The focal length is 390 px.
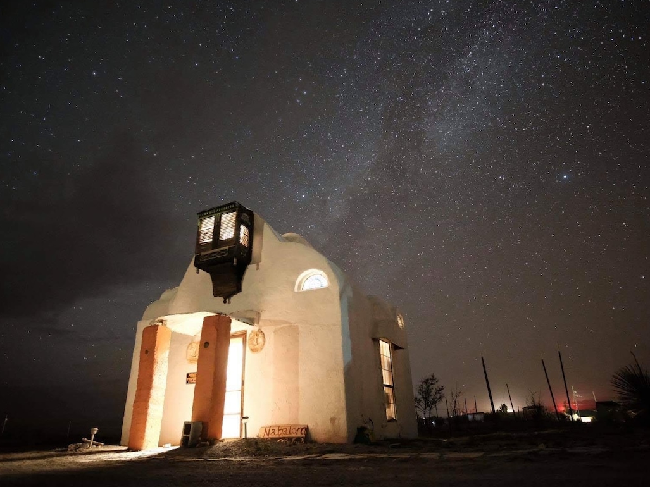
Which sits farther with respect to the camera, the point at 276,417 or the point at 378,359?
the point at 378,359

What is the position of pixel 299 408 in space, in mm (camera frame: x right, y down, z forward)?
(-798, 5114, 11975)

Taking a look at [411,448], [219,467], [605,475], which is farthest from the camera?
[411,448]

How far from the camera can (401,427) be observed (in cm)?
1521

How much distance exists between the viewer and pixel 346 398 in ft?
37.7

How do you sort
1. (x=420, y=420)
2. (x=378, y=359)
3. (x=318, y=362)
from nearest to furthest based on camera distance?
(x=318, y=362) → (x=378, y=359) → (x=420, y=420)

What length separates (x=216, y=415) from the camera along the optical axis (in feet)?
37.6

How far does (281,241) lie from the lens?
15062 mm

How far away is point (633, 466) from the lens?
462 centimetres

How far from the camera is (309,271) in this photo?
45.0 feet

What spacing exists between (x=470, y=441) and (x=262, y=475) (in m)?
7.00

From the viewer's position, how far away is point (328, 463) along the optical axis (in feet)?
23.6

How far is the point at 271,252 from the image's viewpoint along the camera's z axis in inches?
579

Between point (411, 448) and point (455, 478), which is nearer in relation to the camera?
point (455, 478)

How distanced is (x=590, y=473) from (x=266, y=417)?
9.76 m

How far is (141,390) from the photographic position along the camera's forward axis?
13334 millimetres

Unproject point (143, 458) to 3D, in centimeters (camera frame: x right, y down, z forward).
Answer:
(-444, 530, 965)

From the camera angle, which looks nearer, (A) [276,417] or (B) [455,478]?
(B) [455,478]

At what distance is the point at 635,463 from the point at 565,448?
2171mm

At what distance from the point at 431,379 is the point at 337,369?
35.5 m

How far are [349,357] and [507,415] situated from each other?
59.0 m

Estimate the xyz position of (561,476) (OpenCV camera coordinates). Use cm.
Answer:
(269, 267, 434)

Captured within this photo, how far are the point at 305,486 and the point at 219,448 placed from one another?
640cm
